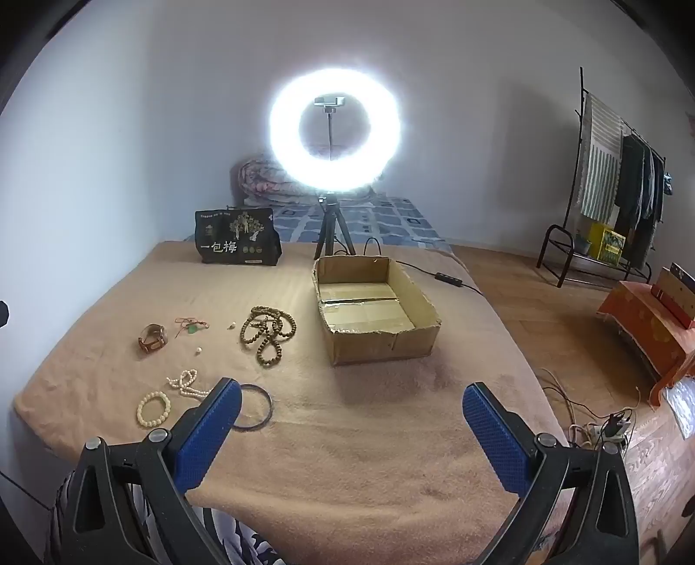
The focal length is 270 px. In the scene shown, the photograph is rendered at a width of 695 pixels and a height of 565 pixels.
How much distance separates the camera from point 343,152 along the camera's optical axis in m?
0.513

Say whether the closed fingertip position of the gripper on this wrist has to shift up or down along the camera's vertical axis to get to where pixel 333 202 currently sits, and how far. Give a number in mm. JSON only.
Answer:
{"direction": "up", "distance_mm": 265}

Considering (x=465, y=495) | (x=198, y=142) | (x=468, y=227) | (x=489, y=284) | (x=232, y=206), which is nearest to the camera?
(x=465, y=495)

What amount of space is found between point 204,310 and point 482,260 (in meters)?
1.774

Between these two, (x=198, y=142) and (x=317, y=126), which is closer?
(x=198, y=142)

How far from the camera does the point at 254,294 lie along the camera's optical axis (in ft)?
1.792

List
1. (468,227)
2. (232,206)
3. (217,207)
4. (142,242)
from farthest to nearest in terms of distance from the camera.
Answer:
1. (468,227)
2. (232,206)
3. (217,207)
4. (142,242)

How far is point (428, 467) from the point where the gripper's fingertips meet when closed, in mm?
214

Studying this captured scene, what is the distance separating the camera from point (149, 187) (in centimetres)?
63.4

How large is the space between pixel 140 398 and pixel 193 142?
0.990 metres

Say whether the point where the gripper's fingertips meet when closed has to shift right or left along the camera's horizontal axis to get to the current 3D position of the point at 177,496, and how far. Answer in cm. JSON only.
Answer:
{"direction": "left", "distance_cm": 4.1}

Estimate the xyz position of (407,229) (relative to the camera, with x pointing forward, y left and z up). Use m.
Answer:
(1.073, -0.247, 0.304)

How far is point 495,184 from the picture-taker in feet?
5.400

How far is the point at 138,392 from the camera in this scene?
0.297 meters

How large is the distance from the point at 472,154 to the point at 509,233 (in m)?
0.699

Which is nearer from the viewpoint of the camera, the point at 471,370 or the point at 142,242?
the point at 471,370

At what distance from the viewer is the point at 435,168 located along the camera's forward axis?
1629mm

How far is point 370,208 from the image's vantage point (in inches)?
52.96

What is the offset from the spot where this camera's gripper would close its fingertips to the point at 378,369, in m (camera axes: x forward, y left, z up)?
(0.256, -0.044, -0.062)

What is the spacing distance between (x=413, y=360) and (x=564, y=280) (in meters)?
1.947

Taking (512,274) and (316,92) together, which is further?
(512,274)

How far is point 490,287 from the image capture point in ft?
4.535

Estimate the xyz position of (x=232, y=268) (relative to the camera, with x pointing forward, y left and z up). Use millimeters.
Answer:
(645, 299, 87)

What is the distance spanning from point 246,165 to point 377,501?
1430mm

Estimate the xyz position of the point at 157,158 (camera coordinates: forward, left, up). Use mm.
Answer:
(626, 638, 479)

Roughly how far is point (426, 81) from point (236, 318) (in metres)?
1.864

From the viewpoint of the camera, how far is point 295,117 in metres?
0.482
